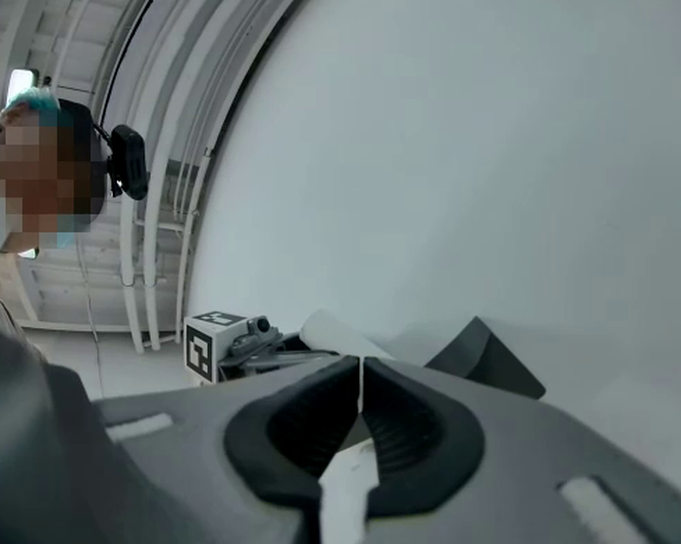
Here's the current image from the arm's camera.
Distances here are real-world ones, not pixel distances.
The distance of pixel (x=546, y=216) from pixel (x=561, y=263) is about four centimetres.
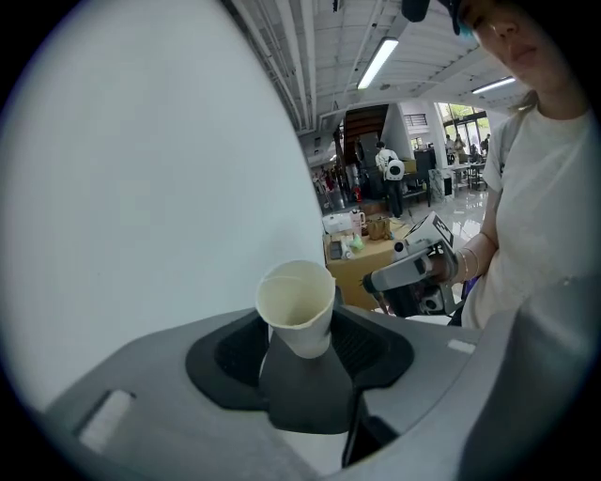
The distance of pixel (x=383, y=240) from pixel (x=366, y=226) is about nineteen centimetres.
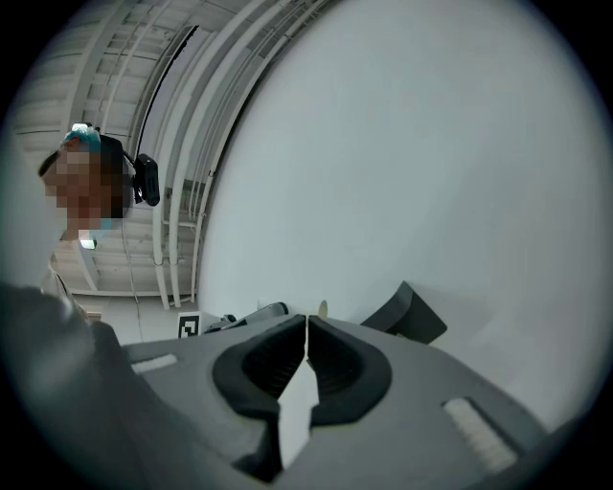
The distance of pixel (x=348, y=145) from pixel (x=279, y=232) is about twenty-eight centimetres.
